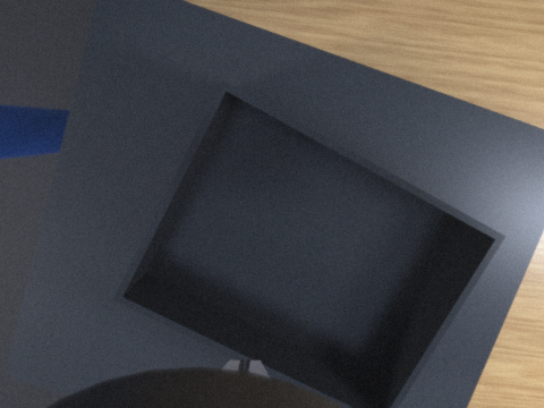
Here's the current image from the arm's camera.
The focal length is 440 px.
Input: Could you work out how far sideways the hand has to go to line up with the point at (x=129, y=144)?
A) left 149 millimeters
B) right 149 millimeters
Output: A) left 149 millimeters
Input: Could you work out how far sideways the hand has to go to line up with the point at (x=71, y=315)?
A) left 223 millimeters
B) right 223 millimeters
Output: A) left 223 millimeters
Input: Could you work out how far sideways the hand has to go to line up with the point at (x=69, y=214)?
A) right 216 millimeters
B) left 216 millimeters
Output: B) left 216 millimeters
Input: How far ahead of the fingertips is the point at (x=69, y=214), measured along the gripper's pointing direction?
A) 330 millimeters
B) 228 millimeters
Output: A) 330 millimeters
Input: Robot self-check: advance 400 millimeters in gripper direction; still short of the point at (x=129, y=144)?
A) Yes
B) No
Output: B) No
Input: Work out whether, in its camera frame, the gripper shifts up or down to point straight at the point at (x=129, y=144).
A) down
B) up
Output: B) up
